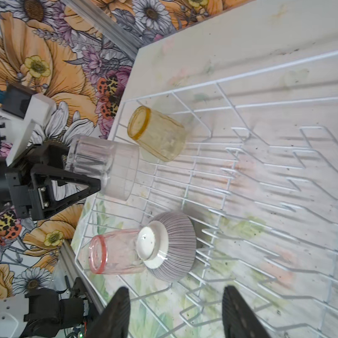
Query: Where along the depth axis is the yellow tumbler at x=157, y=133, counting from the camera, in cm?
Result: 38.7cm
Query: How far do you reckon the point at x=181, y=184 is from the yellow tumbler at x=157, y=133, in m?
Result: 0.110m
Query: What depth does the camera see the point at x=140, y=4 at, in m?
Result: 0.616m
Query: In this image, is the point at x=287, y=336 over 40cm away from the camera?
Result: No
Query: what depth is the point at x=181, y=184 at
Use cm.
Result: 43.0cm
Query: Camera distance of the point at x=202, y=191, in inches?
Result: 15.2in
